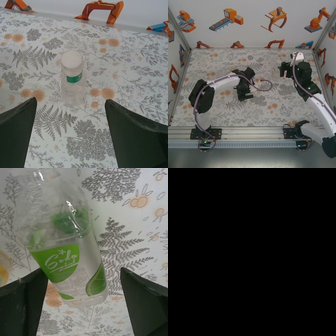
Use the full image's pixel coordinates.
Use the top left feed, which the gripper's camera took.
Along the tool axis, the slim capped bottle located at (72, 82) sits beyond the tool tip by 10 cm.
